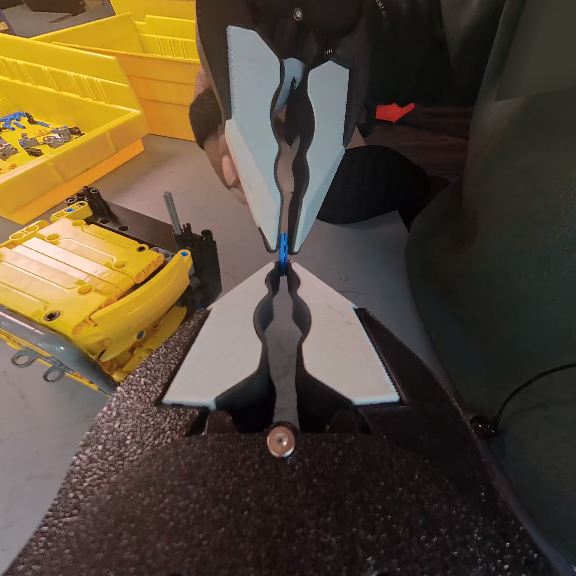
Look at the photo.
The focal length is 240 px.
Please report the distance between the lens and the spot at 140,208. 29.0 centimeters
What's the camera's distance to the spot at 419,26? 21.9 centimeters
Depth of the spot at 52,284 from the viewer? 11.8 centimeters
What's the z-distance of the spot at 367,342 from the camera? 8.2 centimeters
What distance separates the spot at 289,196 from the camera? 31.2 centimeters
